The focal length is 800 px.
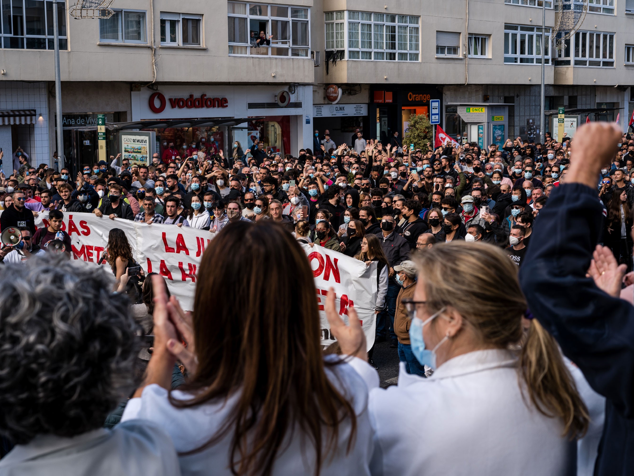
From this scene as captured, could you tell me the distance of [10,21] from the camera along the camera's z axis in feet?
82.8

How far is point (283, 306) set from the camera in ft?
6.68

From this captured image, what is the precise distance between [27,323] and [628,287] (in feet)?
5.76

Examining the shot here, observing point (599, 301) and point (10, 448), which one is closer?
point (599, 301)

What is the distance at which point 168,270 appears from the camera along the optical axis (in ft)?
34.6

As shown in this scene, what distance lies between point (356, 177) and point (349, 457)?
46.1ft

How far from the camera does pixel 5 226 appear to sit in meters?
11.5

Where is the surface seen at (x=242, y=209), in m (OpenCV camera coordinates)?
(-1.11, -0.42, 12.08)

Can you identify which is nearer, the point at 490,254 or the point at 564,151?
the point at 490,254

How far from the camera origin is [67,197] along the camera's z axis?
527 inches

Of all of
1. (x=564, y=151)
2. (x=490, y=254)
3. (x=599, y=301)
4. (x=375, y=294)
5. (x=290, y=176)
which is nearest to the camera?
(x=599, y=301)

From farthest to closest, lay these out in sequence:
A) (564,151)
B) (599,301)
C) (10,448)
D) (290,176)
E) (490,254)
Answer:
(564,151), (290,176), (10,448), (490,254), (599,301)

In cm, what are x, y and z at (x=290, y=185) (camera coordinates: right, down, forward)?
(-49, -94, 1456)

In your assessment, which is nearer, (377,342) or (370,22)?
(377,342)

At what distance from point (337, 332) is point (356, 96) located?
113 feet

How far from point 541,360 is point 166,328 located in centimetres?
102

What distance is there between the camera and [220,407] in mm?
1965

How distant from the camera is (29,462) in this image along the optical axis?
176cm

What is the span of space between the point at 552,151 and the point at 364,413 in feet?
74.2

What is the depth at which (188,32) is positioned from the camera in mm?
29525

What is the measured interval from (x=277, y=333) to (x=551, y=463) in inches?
34.4

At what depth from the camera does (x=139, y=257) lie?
425 inches

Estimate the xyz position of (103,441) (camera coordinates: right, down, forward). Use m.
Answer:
(-0.48, 0.46, 1.82)
